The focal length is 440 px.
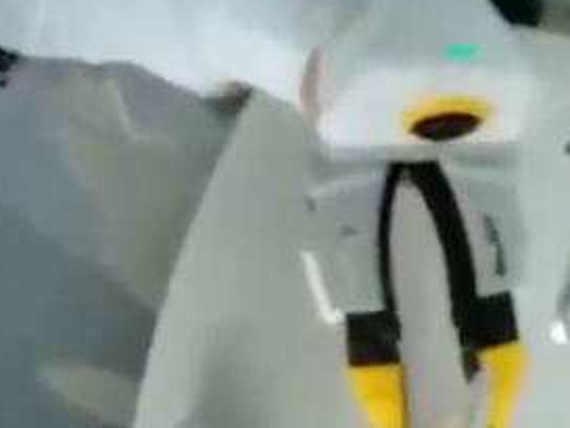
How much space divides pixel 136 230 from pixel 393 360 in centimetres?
31.6

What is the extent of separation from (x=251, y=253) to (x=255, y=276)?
0.021 metres

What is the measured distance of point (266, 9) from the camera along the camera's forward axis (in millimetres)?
209

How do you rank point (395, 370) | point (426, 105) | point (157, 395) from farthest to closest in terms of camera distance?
point (157, 395) → point (395, 370) → point (426, 105)

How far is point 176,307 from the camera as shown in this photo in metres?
0.355

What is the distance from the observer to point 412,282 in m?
0.311

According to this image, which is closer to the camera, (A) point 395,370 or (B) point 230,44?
(A) point 395,370

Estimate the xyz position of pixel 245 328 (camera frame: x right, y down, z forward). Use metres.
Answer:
(-0.033, 0.083, 0.328)

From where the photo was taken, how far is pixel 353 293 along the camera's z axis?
16.9 cm

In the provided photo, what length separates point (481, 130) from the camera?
0.131 meters

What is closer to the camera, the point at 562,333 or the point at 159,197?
the point at 562,333

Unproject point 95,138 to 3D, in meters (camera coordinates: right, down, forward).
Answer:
(-0.184, -0.071, 0.387)

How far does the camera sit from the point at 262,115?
1.479ft

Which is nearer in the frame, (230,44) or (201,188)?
(230,44)

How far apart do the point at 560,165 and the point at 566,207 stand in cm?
4.6

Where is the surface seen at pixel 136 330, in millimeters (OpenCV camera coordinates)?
(-146, 100, 395)

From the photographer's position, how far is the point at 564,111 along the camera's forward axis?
365mm

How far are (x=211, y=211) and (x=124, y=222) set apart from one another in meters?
0.094

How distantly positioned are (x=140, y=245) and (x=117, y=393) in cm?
13.9

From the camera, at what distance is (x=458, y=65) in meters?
0.111

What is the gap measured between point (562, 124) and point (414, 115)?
322mm

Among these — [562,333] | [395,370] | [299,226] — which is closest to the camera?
[395,370]

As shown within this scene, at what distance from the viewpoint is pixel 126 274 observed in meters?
0.401
